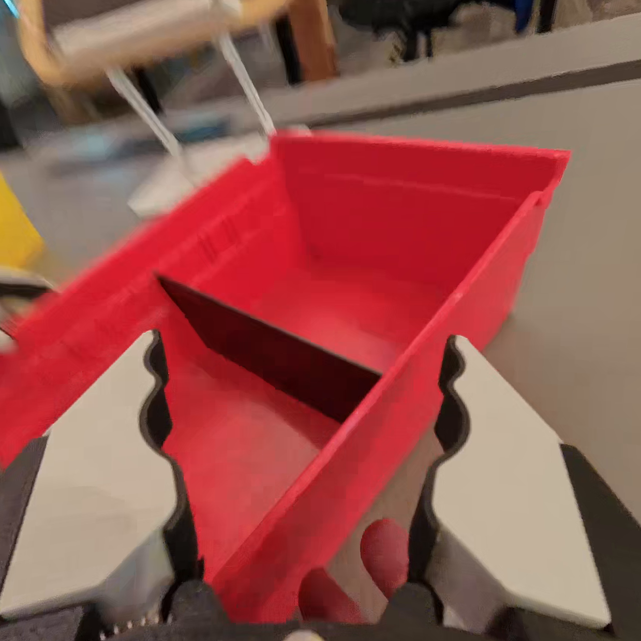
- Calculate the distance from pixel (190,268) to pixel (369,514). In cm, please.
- About 21.0 cm
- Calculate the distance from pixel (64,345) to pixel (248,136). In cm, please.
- About 48.0 cm
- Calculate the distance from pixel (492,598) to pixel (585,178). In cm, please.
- About 40.3 cm
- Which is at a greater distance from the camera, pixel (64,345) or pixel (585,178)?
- Pixel (585,178)
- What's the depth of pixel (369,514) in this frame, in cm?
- About 21.0 cm
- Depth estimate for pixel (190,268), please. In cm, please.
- About 30.9 cm
